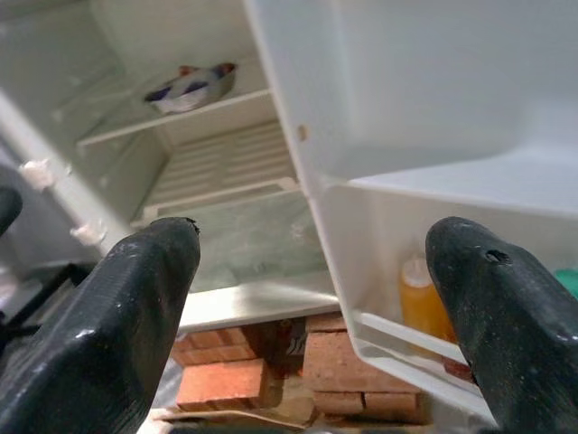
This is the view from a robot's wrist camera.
dist the bricks at pixel (236, 374) to the spot at pixel (40, 134), in millimeters?
Answer: About 655 millimetres apart.
dist the spot at pixel (372, 264) to the spot at pixel (425, 354), in millimeters?
Answer: About 156 millimetres apart.
dist the spot at pixel (333, 207) to the spot at pixel (306, 407), in millimeters?
Answer: About 607 millimetres apart.
